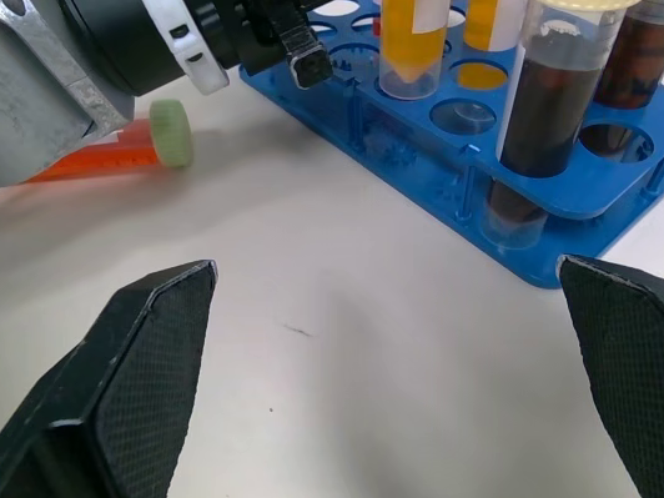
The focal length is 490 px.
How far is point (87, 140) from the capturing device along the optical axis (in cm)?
16.2

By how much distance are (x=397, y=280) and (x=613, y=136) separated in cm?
11.4

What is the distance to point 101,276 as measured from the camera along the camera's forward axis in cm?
22.3

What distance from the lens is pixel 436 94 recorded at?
22.5 cm

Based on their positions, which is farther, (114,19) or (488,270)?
(488,270)

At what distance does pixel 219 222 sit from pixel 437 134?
11.2 centimetres

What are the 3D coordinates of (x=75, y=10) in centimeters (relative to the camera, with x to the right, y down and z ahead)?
(-7.5, -7.0, 14.3)

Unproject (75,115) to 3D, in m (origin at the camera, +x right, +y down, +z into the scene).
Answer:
(-0.080, -0.042, 0.154)

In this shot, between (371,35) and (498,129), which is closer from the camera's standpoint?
(498,129)

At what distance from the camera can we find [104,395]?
5.9 cm

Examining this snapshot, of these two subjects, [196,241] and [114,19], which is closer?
[114,19]

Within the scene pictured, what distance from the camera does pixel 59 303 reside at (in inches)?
8.40

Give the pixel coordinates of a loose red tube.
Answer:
(105, 154)

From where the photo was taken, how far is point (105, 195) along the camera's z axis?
0.26m

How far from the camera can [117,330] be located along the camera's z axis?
0.07 m

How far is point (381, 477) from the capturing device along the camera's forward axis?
158 millimetres

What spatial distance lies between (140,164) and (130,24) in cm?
11.3

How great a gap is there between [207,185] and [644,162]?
0.20 metres
